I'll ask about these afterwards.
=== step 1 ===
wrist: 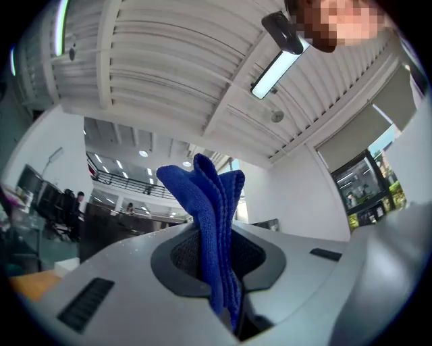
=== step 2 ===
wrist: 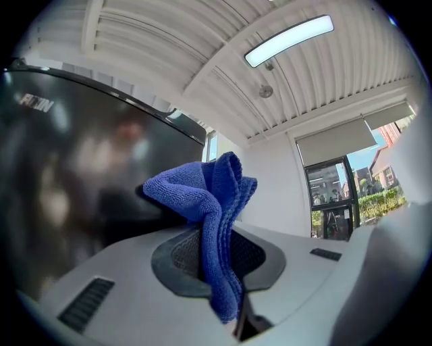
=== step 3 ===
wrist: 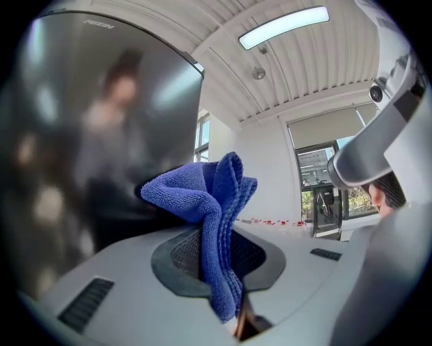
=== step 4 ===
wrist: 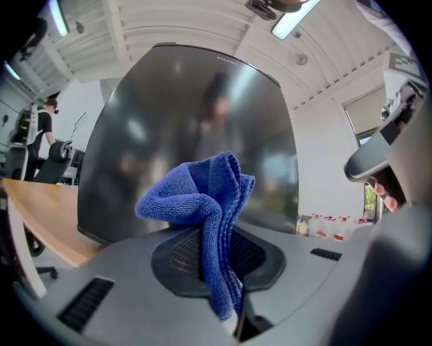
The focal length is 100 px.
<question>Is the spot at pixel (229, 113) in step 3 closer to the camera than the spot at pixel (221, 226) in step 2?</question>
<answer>no</answer>
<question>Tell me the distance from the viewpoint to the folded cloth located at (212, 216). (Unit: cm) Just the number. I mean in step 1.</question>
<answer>9</answer>
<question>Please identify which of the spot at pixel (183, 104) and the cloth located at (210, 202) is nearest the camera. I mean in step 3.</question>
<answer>cloth located at (210, 202)</answer>
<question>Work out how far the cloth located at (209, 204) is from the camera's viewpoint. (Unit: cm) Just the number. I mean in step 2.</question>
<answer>9</answer>
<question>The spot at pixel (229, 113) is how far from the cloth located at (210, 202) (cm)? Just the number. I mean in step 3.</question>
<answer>263</answer>
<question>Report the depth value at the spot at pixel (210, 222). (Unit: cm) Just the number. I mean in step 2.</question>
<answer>8</answer>
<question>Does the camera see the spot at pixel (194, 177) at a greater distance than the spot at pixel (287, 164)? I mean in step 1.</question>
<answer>no</answer>
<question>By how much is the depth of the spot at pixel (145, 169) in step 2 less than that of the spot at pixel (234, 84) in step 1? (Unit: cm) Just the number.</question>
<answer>95</answer>
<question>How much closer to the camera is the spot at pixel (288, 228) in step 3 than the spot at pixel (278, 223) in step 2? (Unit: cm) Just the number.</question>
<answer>27</answer>
